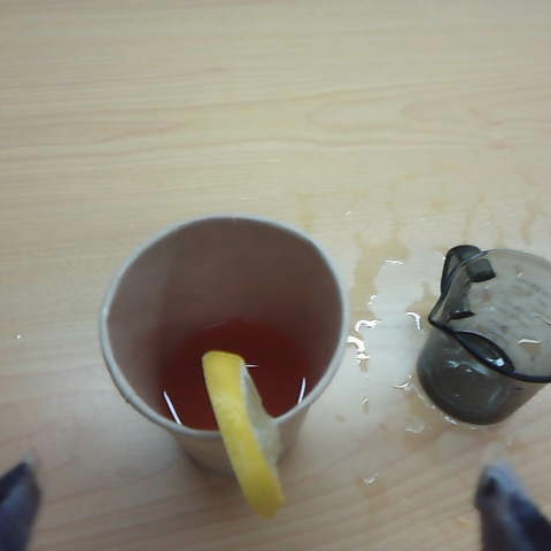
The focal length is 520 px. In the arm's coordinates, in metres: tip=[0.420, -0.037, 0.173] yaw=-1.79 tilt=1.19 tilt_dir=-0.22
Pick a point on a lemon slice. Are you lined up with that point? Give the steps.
Lemon slice: at (242, 432)
Going straight down, the gripper lands at: (261, 527)
Gap right in the image ≈ -0.005 m
Gap up in the image ≈ 0.017 m
Image right, in the arm's axes = (cos(yaw), sin(yaw)) = (cos(-1.79), sin(-1.79)) = (-0.217, -0.976)
Image up, in the arm's axes = (-sin(yaw), cos(yaw)) = (0.976, -0.217)
Move = gap right * image right + gap up * image up = -0.005 * (-0.217, -0.976) + 0.017 * (0.976, -0.217) = (0.018, 0.001) m
New position = tip + move = (0.420, -0.037) + (0.018, 0.001) = (0.438, -0.036) m
Length of the move = sqrt(0.018^2 + 0.001^2) = 0.018 m
Lined up (within 0.02 m)? 0.018 < 0.02, so yes
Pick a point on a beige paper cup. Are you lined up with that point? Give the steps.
Beige paper cup: at (146, 288)
Going straight down, the gripper lands at: (261, 527)
Gap right in the image ≈ -0.042 m
Gap up in the image ≈ 0.074 m
Image right, in the arm's axes = (cos(yaw), sin(yaw)) = (cos(-1.79), sin(-1.79)) = (-0.217, -0.976)
Image up, in the arm's axes = (-sin(yaw), cos(yaw)) = (0.976, -0.217)
Move = gap right * image right + gap up * image up = -0.042 * (-0.217, -0.976) + 0.074 * (0.976, -0.217) = (0.081, 0.025) m
New position = tip + move = (0.420, -0.037) + (0.081, 0.025) = (0.501, -0.012) m
Length of the move = sqrt(0.081^2 + 0.025^2) = 0.085 m
Lined up (within 0.02 m)? 0.085 >= 0.02, so no
